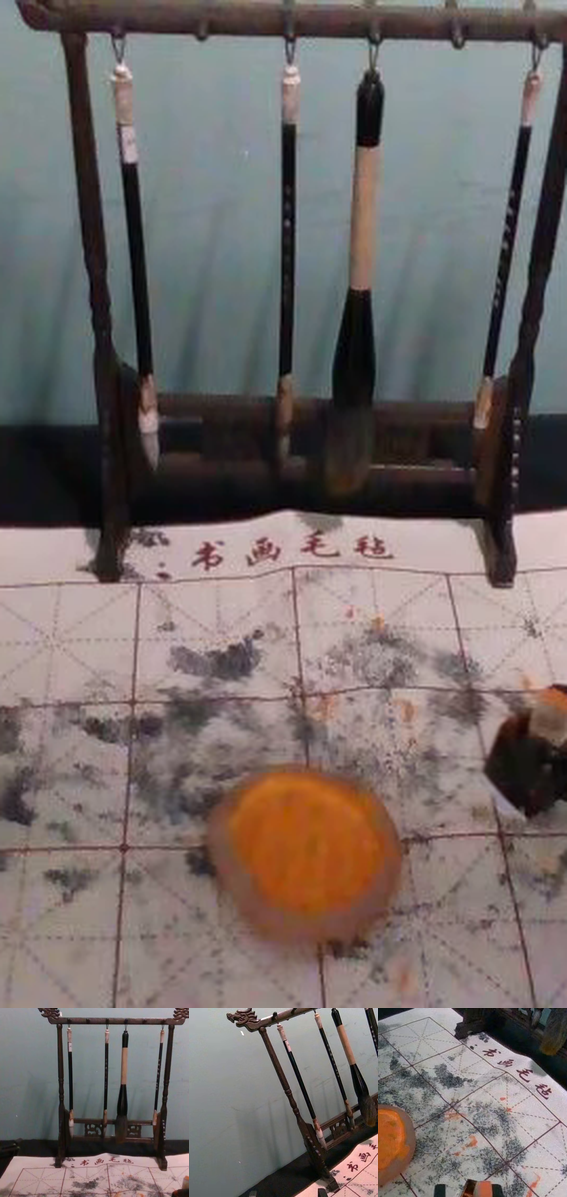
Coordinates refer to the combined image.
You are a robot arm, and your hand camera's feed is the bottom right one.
Quick one: the point at (520, 1134) or the point at (534, 1185), which is farther out from the camera?
The point at (520, 1134) lies farther out.

What's the distance to the point at (479, 1134) from the camera position (centimetres)?
27.7 cm from the camera.

Give me the depth of the point at (420, 1133). In centimetres, please.
Depth: 27.8 cm.

What's the range from the camera to the point at (452, 1146) (centimetres)?
Somewhere near 26.5 cm.

How far from the camera would you say the point at (407, 1192) is (centimetres)?
I'd estimate 22.9 cm.

Range to the point at (494, 1163) (centimetres)?
Roughly 25.9 cm.

So how far is the point at (479, 1134) from the point at (520, 1134) (centimetres)?
approx 5.0 cm

